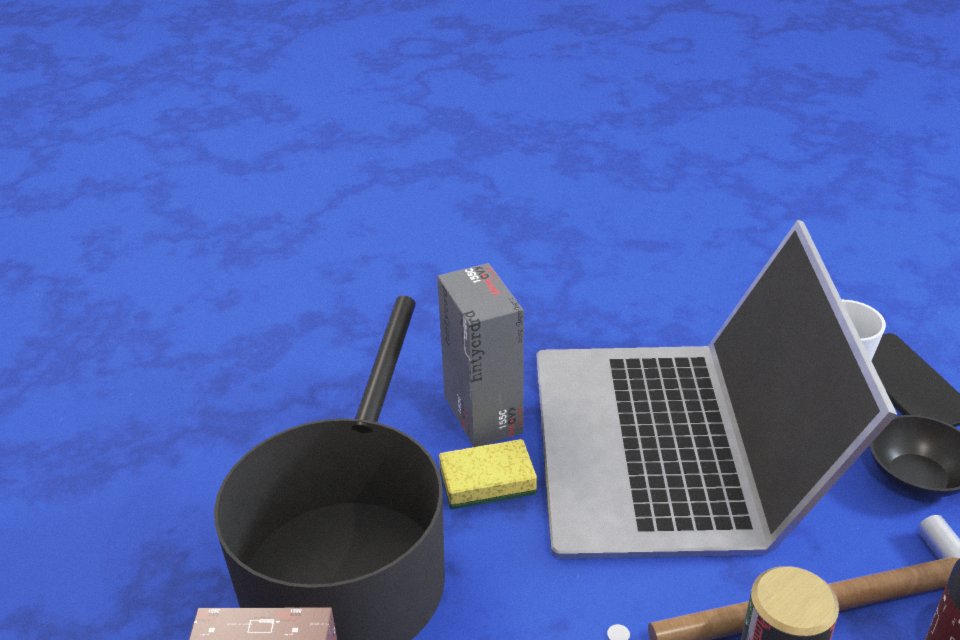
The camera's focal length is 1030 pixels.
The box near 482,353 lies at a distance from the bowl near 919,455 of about 47.4 centimetres.
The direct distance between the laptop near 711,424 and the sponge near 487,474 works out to 25.7 centimetres.
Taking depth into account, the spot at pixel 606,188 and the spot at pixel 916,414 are 59.5 centimetres apart.
